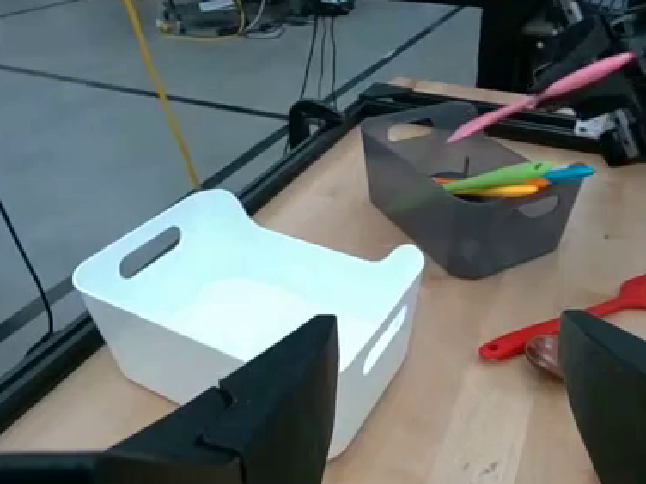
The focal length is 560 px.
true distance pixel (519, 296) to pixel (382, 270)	13.5 centimeters.
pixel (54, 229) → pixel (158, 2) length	356.0 centimeters.
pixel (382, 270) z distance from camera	38.5 centimeters.
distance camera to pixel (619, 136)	46.5 centimeters.
